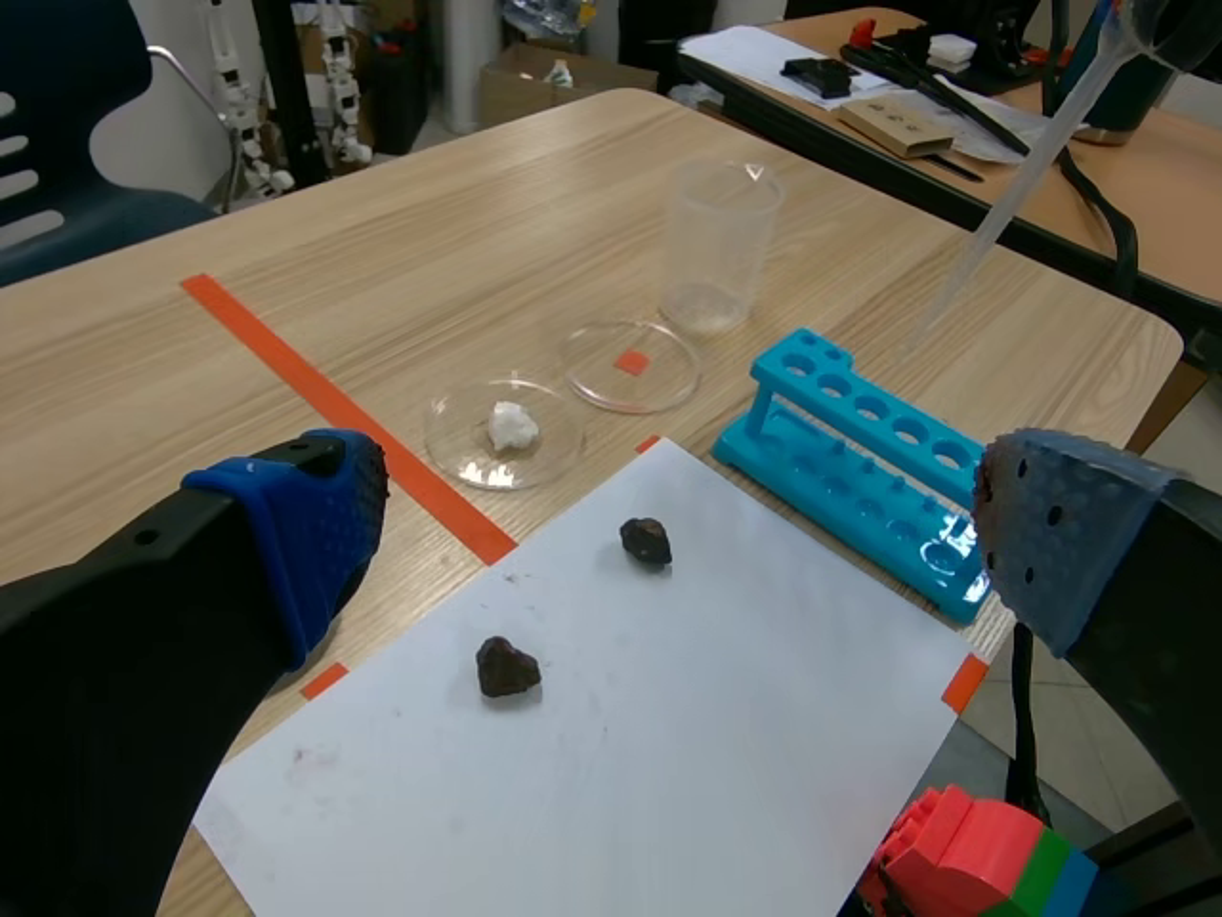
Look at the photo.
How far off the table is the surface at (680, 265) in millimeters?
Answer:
Approximately 49 mm.
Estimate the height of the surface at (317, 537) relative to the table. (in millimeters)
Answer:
Approximately 231 mm.
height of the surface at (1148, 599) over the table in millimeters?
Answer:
Approximately 250 mm.
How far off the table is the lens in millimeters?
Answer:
Approximately 311 mm.
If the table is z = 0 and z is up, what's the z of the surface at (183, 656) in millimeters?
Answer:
Approximately 239 mm.
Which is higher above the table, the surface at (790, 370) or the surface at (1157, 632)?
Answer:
The surface at (1157, 632).
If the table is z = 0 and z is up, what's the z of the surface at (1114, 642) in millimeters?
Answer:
Approximately 242 mm.
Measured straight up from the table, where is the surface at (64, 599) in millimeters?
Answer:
Approximately 255 mm.
